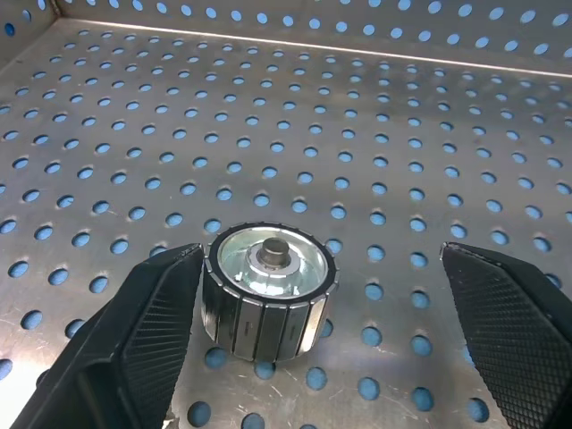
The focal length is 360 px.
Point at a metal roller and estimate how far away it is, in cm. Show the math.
Pixel: (271, 276)
Edge pixels: (261, 360), (277, 224)
Size in pixels = sqrt((277 - 261)**2 + (360 - 224)**2) = 137 px
True size ~ 4.2 cm
Depth = focal length * true size / size in pixels = 360 * 4.2 / 137 = 11.0 cm
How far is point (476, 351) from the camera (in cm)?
8.5
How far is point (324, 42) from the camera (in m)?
0.24
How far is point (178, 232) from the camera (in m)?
0.15
